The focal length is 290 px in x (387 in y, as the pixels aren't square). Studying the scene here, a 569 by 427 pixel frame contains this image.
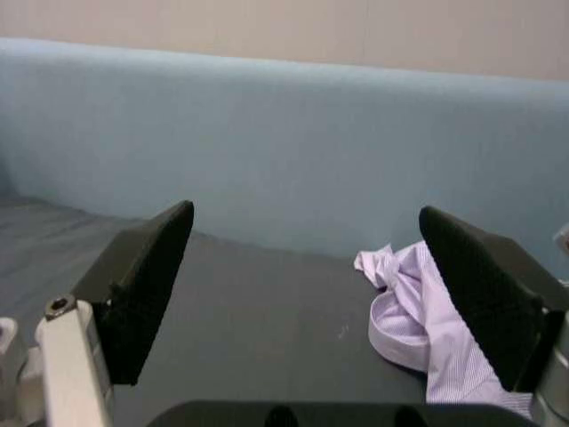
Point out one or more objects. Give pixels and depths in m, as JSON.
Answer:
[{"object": "shirt", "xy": [417, 303], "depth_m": 0.461}]

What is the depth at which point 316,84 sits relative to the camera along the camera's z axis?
68.4 cm

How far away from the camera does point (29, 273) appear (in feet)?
1.837

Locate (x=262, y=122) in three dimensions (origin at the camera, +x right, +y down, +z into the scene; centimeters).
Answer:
(-4.8, -17.5, 72.2)

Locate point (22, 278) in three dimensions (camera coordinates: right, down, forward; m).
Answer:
(-0.493, 0.090, 0.545)

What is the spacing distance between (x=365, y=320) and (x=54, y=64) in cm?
93.1

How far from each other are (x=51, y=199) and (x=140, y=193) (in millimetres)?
316

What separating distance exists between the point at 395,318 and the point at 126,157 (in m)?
0.763

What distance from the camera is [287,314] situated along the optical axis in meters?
0.511

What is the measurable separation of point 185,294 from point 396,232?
0.523 m

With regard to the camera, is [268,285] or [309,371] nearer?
[309,371]

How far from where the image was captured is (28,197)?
0.896 meters

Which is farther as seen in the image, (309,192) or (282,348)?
(309,192)

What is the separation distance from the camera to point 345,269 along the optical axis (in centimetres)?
65.2

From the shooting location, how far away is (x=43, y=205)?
0.854 metres

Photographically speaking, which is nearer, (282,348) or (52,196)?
(282,348)

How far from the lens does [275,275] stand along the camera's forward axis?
1.997 ft

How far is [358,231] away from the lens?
757mm
